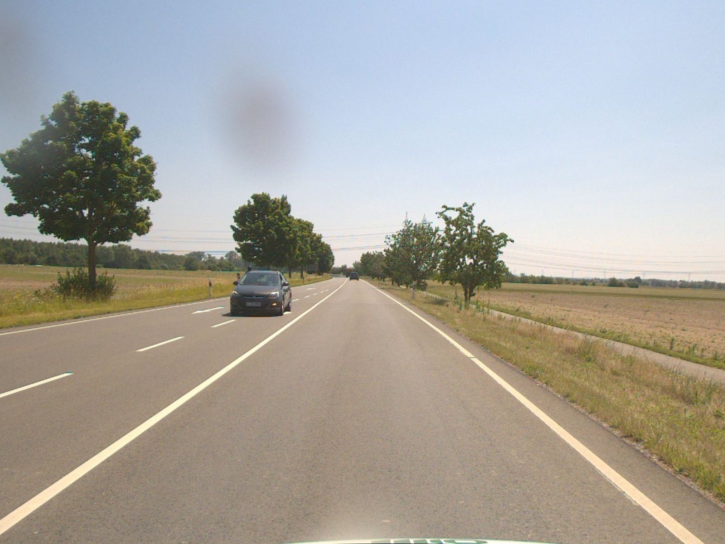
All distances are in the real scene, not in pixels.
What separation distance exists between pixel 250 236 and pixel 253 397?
227 feet

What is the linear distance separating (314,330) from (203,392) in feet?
33.2

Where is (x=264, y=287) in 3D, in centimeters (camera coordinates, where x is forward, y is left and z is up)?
(2623, 347, -52)

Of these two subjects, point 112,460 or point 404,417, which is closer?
point 112,460

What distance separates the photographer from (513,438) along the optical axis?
6.86m

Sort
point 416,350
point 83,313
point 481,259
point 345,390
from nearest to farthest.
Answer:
point 345,390, point 416,350, point 83,313, point 481,259

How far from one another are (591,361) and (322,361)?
5.26m

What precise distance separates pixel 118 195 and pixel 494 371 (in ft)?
77.4

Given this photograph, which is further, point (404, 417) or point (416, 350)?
point (416, 350)

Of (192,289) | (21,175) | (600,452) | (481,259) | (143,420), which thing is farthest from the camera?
(192,289)

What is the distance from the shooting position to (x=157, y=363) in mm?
12162

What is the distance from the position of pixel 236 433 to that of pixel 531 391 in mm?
4307

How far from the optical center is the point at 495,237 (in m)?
40.0

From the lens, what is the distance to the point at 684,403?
9273 millimetres

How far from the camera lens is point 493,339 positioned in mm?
16706

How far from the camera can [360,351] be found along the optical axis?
14.4m

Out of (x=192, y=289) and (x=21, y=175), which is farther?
(x=192, y=289)

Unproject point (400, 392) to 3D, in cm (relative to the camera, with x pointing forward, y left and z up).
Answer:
(954, -50, -150)

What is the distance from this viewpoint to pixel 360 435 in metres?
6.94

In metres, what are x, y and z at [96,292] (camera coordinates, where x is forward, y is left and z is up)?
(32.15, 11.50, -0.84)

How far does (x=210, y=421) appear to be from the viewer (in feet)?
24.7

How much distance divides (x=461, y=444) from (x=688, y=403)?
4.46 meters

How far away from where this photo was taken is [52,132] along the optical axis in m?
31.5
